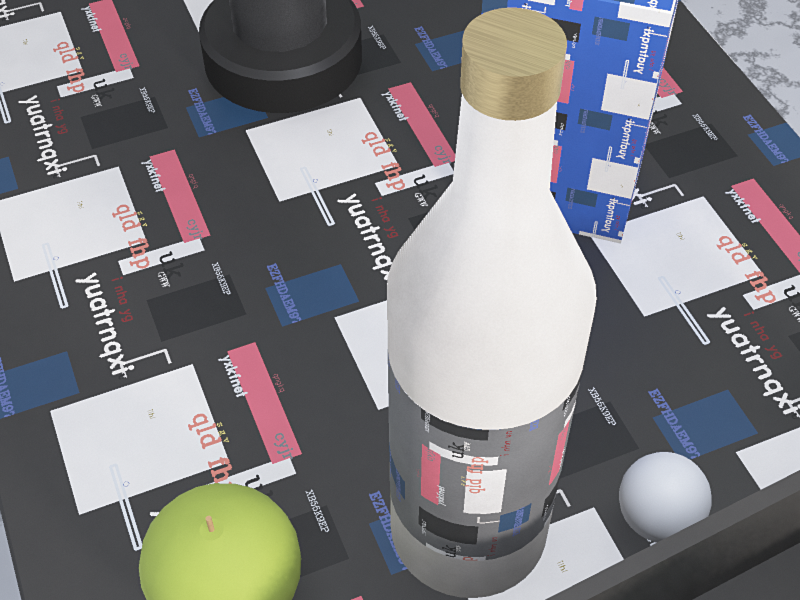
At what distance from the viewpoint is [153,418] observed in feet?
2.039

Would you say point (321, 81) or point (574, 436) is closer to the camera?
point (574, 436)

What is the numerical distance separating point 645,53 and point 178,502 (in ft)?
1.001

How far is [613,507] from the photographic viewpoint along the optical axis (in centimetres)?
59.0

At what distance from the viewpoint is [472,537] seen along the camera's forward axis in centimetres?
51.2

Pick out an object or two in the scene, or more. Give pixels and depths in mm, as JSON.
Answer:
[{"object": "ball", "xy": [663, 495], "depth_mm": 549}]

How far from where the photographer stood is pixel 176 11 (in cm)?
82.0

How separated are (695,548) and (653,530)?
2.12 inches

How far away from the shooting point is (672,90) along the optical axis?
77.1 cm

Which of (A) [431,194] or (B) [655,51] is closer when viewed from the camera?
(B) [655,51]

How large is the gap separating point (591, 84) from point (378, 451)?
8.45 inches

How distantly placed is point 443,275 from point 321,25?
1.270ft

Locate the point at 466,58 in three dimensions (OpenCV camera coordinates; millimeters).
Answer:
(19, -69, 344)

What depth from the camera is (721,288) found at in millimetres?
673

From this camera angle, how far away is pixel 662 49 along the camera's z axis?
0.578 m

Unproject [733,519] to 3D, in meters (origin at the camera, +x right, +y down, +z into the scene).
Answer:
(0.139, 0.092, 0.503)

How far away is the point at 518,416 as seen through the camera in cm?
43.8

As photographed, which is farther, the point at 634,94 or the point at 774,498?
the point at 634,94
